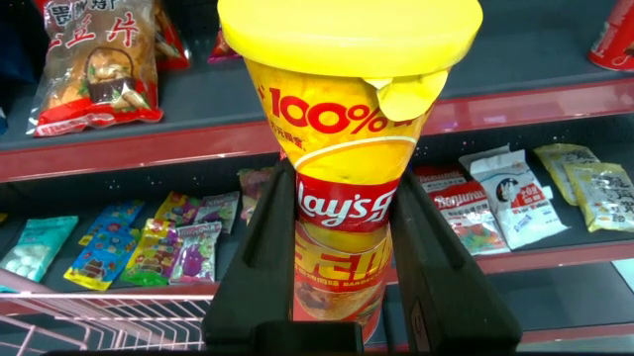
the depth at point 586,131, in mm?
It's roughly 843 mm from the lens.

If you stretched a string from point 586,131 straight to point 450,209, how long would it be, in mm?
About 472 mm.

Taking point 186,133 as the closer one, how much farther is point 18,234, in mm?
482 mm more distance.

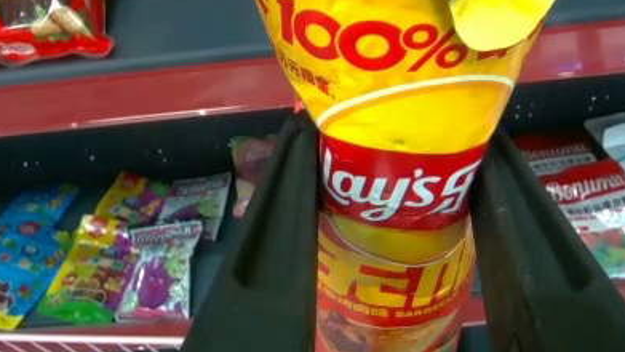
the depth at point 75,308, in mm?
It's roughly 752 mm from the lens.

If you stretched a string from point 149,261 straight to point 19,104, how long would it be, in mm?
About 381 mm.

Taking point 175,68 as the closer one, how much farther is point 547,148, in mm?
383 mm more distance.

